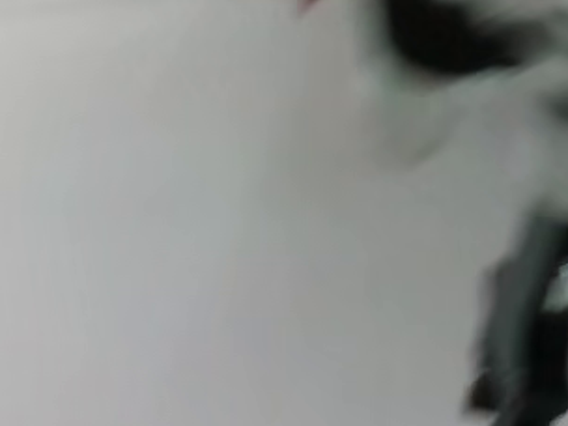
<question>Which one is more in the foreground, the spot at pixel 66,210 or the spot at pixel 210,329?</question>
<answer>The spot at pixel 210,329</answer>
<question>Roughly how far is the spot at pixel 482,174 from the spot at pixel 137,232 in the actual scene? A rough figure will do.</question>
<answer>8 inches</answer>
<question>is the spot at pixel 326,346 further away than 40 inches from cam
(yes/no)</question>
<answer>No</answer>
